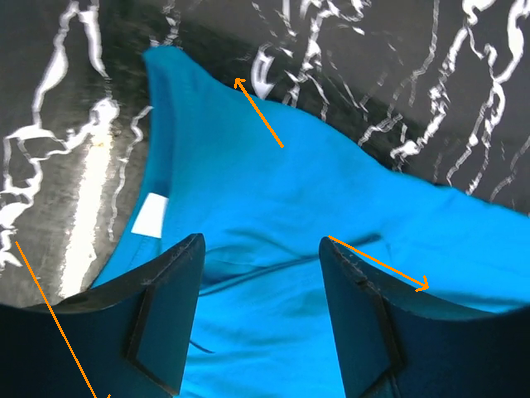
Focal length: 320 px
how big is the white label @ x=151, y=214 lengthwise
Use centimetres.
About 2.7 centimetres.
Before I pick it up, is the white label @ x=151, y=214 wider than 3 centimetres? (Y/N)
N
